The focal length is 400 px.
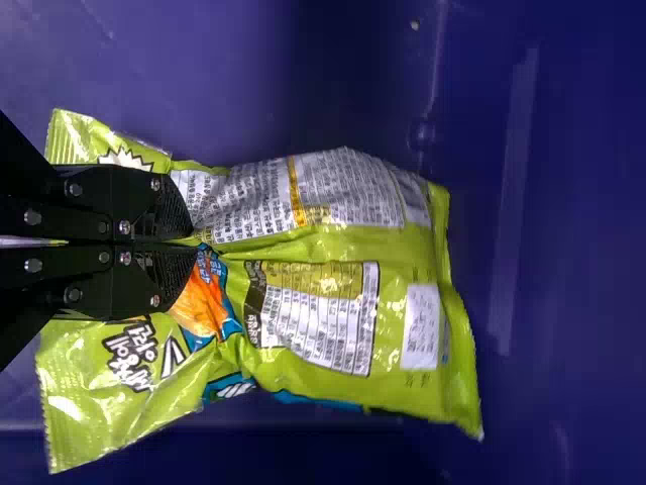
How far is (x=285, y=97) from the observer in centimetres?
25.3

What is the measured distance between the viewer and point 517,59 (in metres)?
0.202

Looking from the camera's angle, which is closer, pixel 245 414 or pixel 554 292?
pixel 554 292

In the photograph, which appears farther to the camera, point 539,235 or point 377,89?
point 377,89

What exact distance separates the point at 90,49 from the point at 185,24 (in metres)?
0.055

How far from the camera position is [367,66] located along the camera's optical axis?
0.869ft

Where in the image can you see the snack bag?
[414,266]

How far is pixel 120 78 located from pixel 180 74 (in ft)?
0.108

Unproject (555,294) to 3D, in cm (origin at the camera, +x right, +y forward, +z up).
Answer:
(9.5, 16.5, -2.3)

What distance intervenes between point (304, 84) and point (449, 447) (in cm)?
23.3

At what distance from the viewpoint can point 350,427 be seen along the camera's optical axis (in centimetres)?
26.5

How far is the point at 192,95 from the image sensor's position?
0.238 m

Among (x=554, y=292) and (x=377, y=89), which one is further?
(x=377, y=89)

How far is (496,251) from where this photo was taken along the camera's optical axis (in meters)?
0.200

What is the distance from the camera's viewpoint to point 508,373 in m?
0.184

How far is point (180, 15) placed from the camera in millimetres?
234

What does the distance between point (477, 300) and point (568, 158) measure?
82 millimetres

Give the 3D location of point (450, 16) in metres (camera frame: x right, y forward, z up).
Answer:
(0.083, 0.266, 0.151)
